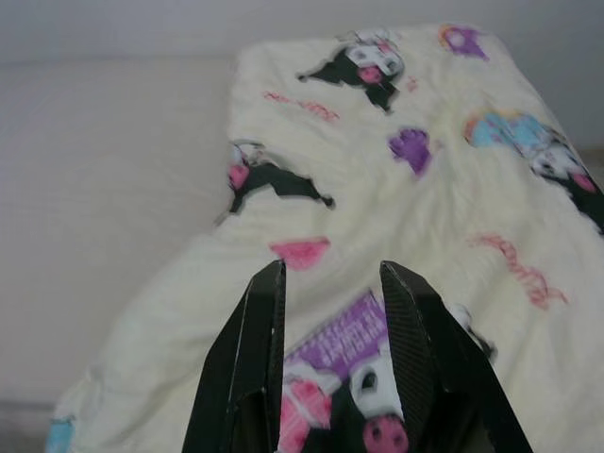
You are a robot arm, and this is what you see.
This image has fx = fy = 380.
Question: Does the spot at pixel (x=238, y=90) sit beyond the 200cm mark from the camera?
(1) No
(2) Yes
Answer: 1

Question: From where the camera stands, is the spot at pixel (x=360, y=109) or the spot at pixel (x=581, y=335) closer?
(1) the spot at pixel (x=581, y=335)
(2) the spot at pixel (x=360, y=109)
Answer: 1

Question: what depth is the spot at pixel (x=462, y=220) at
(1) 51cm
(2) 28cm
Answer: 1

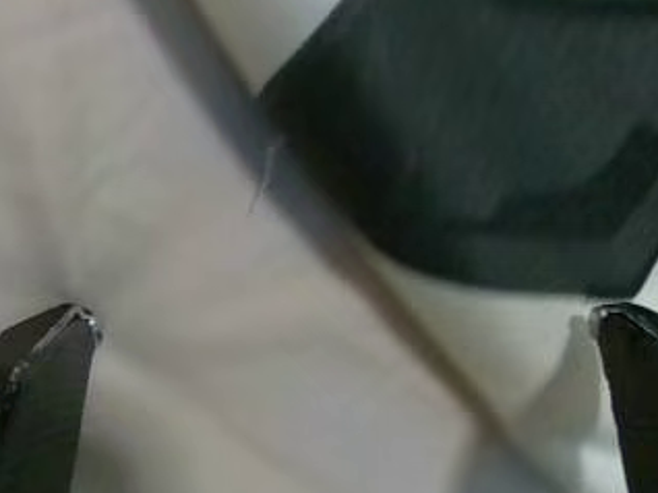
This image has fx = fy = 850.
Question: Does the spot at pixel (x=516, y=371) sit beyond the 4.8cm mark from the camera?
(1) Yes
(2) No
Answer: 1

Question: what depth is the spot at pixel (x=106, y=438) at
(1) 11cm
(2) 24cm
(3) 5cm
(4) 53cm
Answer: 1

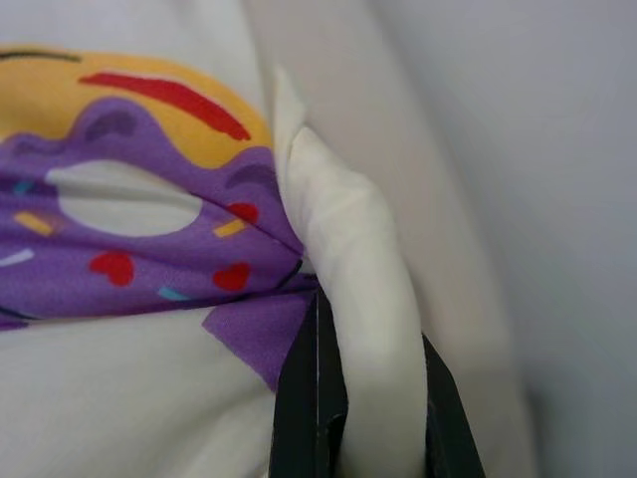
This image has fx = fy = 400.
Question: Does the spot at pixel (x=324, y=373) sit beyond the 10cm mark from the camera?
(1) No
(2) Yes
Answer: 1

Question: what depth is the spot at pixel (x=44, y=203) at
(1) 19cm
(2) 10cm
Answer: 2

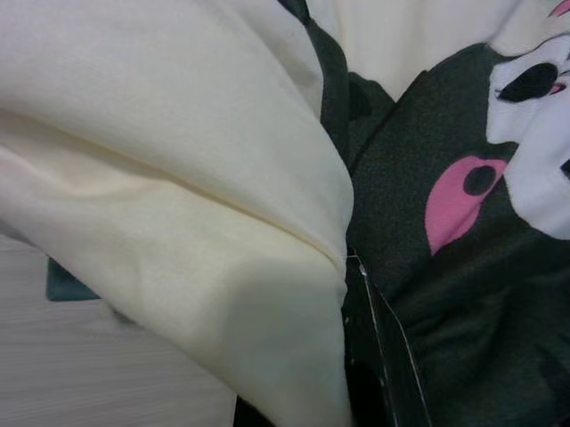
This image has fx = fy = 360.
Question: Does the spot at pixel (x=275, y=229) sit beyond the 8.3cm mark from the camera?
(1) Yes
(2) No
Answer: 2

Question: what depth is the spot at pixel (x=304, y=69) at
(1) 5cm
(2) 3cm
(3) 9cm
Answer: 3

